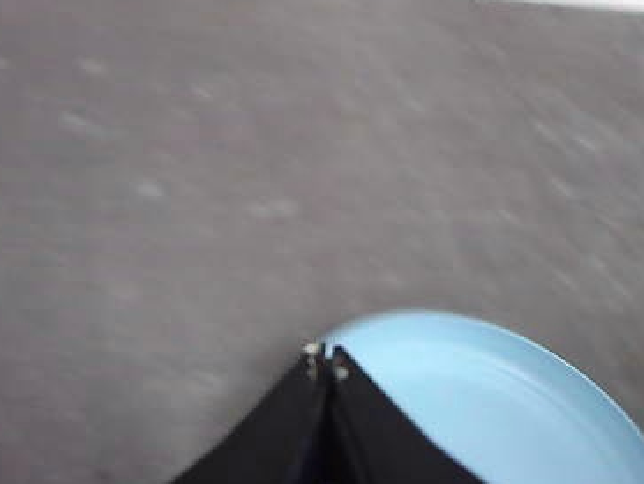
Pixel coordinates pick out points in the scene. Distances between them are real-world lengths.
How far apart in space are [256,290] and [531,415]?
0.17m

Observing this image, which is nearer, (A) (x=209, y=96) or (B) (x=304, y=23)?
(A) (x=209, y=96)

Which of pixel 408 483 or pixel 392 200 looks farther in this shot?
pixel 392 200

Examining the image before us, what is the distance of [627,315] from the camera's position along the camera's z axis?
1.748 ft

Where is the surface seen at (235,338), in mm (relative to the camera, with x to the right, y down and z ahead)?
(-46, 51, 430)

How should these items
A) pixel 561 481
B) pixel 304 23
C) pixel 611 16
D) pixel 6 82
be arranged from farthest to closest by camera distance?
pixel 611 16 > pixel 304 23 > pixel 6 82 > pixel 561 481

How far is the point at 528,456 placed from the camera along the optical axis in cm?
41.7

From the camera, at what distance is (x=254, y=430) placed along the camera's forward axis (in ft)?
0.33

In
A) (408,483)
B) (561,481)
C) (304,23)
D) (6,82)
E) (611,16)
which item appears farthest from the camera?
(611,16)

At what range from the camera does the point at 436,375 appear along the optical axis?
43.6cm

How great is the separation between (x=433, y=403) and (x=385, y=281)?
0.10 metres

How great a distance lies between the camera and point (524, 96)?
729 millimetres

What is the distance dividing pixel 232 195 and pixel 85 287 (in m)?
0.12

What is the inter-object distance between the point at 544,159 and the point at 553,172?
1.6 cm

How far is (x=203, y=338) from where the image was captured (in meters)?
0.42

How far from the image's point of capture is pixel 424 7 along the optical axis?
82.3cm

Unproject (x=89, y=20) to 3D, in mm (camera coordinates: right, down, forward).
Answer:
(-185, -176, 634)

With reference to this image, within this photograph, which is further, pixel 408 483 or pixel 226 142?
pixel 226 142

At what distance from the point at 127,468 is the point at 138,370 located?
0.06 metres

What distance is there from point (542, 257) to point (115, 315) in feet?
0.97

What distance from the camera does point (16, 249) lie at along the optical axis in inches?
17.17

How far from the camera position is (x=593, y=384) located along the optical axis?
0.44 m

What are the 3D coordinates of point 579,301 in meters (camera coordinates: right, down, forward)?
(0.170, 0.039, 0.531)
